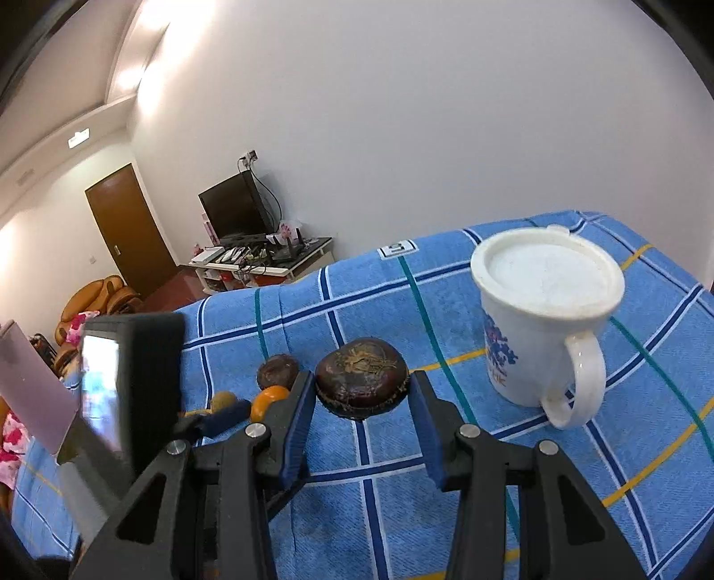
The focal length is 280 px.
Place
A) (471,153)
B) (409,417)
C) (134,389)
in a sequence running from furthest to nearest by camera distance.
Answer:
(471,153), (409,417), (134,389)

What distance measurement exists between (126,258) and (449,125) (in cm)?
433.9

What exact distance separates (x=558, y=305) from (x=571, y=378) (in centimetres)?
6.1

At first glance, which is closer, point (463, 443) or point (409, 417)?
point (463, 443)

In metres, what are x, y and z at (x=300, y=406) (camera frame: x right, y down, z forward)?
(-0.021, 0.035, 0.092)

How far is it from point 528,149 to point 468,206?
36.0 cm

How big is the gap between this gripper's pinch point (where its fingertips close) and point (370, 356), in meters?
0.018

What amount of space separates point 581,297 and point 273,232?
1710 millimetres

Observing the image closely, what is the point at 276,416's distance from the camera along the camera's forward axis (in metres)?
0.085

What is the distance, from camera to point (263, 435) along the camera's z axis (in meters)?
0.073

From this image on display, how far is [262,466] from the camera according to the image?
0.065 m

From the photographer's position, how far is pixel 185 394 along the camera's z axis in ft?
0.840

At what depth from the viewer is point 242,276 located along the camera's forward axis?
1.705 m

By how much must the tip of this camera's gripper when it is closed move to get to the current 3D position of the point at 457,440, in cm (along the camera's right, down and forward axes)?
(2.8, 0.4, -5.7)

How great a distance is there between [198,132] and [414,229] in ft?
6.244

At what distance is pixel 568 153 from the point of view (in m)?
0.636

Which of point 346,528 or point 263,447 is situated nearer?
point 263,447

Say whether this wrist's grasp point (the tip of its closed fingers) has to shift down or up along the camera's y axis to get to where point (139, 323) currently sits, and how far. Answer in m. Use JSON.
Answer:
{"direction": "up", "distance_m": 0.031}

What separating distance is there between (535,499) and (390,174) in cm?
124.3

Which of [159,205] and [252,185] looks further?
[159,205]

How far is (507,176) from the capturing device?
838mm

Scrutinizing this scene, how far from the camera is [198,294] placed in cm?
269.4

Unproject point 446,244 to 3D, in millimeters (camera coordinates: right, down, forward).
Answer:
(84, -62, 254)

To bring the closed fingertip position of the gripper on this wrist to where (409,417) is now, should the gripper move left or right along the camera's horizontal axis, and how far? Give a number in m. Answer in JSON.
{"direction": "right", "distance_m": 0.035}

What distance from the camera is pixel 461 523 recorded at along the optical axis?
4.6 cm

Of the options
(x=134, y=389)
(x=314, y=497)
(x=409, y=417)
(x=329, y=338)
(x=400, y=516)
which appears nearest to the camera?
(x=134, y=389)

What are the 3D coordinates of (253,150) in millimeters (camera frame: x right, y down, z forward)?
(-677, -993, 1433)
